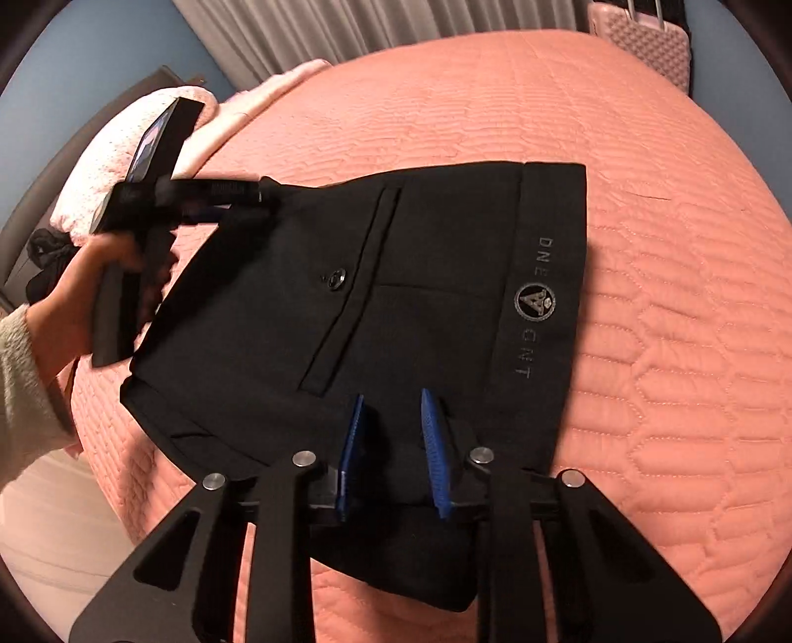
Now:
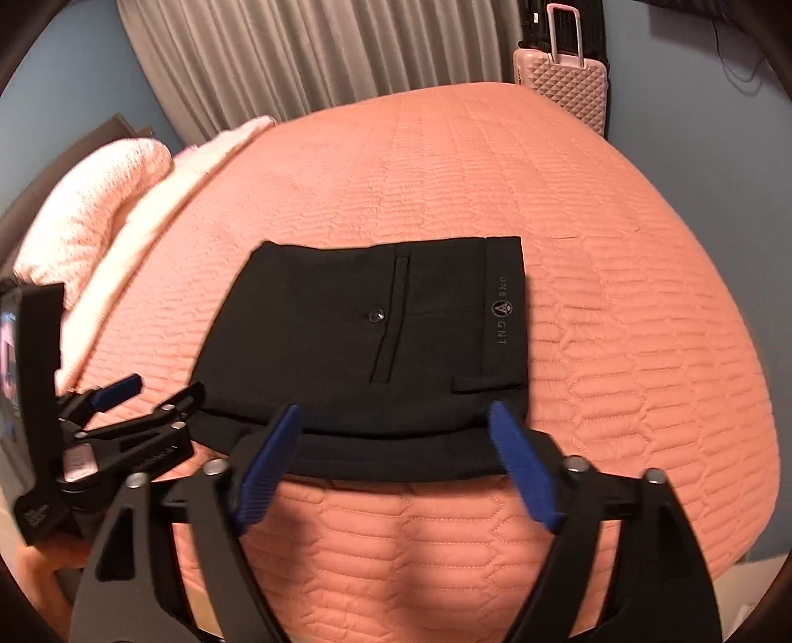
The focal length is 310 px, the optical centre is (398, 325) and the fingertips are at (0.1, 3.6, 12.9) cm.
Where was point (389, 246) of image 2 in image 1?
[381, 174]
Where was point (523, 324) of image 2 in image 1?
[573, 322]
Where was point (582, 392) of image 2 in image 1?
[647, 463]
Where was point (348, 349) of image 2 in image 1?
[291, 330]
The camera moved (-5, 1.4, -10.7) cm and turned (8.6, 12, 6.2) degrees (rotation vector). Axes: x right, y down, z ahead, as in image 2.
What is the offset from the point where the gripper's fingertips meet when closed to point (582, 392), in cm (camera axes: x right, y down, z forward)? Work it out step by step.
Match in image 1: (647, 463)
Lens distortion: too large to triangulate
Estimated depth ≈ 21.9 cm
Right of the camera ≈ 15.2 cm
Down from the camera ≈ 5.6 cm
From the fingertips = (right, down, depth) - fingertips = (15.2, 5.6, 21.9) - (0.1, 3.6, 12.9) = (15.1, 2.0, 9.0) cm
Between the fingers? no
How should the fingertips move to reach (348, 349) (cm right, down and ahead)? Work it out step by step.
Match in image 1: (291, 330)
Lens distortion: small
Without the rotation = (291, 330) rotated by (-8.6, -12, -6.2) degrees = (213, 397)
Shift in x = 213 - 348 = -135 px
Pixels from centre = 213 - 398 = -185 px
Depth = (focal length · move right - pixels from centre · move ahead) / shift = (310 · (-5) - (-185) · (-10.7)) / (-135) = (-1550 - 1979.5) / (-135) = -3529.5 / (-135) = 26.1 cm
Right of the camera = (x - centre x) · depth / focal length = (348 - 398) · 26.1 / 310 = -4.2 cm
Down from the camera = (y - centre y) · depth / focal length = (349 - 325) · 26.1 / 310 = 2.0 cm
From the fingertips = (right, down, depth) - fingertips = (-4.2, 2.0, 26.1) - (0.1, 3.6, 12.9) = (-4.3, -1.6, 13.2) cm
Between the fingers? no
